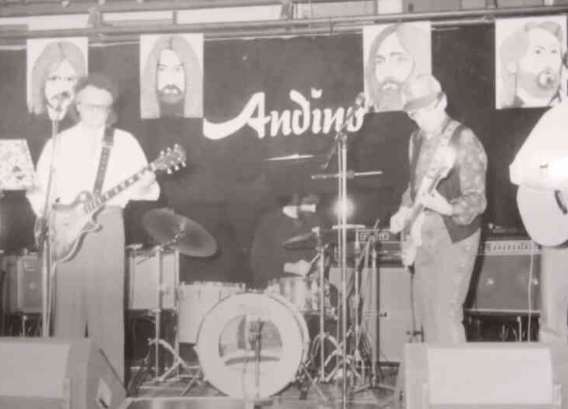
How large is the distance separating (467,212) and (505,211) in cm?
331

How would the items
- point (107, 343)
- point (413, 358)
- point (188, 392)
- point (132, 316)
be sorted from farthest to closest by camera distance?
1. point (132, 316)
2. point (188, 392)
3. point (107, 343)
4. point (413, 358)

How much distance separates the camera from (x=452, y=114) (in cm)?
736

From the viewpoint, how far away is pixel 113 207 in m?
4.97

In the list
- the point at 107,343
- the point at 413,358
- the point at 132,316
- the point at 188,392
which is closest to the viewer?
the point at 413,358

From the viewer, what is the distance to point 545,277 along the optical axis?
459 cm

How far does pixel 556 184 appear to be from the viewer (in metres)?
4.50

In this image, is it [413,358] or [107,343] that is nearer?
[413,358]

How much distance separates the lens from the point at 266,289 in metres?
6.12

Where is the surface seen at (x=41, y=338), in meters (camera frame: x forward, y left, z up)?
(4.02, 1.35, -0.75)

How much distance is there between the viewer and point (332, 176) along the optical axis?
16.3 feet

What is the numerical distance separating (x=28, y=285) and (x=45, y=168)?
8.47ft

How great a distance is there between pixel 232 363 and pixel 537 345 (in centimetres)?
264

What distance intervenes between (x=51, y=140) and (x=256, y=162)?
2985mm

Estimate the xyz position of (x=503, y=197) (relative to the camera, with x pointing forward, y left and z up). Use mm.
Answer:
(7397, -2252, 67)

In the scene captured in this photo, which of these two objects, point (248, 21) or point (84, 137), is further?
point (248, 21)

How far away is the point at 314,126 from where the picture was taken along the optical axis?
24.8 ft

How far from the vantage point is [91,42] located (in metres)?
7.66

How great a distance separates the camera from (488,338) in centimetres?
743

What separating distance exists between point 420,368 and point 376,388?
2.52 m

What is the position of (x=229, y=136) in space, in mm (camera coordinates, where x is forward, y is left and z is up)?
(7690, 577, 721)

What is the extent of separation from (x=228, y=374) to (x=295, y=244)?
1227 mm

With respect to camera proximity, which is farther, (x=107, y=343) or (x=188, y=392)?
(x=188, y=392)
